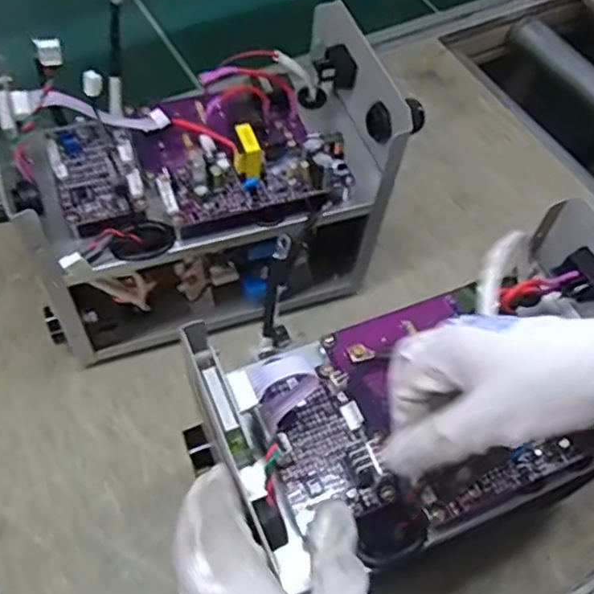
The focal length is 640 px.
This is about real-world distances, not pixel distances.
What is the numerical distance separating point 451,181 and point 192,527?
0.540 m

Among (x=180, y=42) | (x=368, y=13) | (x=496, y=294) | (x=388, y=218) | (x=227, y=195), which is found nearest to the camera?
(x=496, y=294)

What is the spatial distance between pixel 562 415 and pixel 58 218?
0.358m

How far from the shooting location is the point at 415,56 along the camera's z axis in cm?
85.8

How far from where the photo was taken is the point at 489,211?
70.5cm

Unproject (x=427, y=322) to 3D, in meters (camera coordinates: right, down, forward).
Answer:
(0.089, 0.018, 0.441)

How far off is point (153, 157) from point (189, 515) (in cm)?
30.4

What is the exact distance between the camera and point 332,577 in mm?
279

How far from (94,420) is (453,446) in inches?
13.74

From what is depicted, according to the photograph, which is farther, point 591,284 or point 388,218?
point 388,218

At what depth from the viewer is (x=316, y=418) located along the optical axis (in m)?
0.387

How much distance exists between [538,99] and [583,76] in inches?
10.93

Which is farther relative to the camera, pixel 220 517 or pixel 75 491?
pixel 75 491

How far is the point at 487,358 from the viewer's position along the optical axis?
302mm

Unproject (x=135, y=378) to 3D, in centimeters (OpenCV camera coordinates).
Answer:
(-14.4, 7.2, 57.0)

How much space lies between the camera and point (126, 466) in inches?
20.80

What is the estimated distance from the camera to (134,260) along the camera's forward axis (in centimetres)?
47.0

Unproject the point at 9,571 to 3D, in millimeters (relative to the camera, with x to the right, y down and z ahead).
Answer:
(-217, 207, 480)

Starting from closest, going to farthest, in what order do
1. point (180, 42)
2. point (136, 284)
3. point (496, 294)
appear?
point (496, 294) < point (136, 284) < point (180, 42)

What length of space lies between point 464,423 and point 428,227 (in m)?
0.414

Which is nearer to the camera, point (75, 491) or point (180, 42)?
point (75, 491)

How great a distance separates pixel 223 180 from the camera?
482 mm

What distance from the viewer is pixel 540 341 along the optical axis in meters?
0.296
